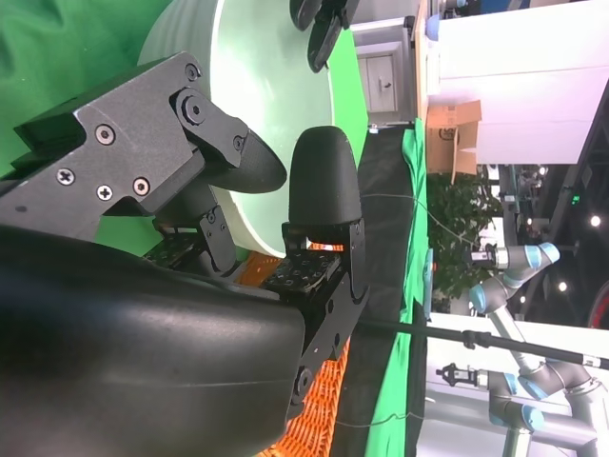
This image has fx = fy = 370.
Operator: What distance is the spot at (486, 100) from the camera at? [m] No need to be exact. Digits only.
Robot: 2.3
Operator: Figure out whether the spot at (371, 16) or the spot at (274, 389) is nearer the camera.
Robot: spot at (274, 389)
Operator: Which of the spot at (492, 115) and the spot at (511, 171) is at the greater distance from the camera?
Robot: spot at (511, 171)
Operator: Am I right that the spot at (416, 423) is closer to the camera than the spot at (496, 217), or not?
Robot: Yep.
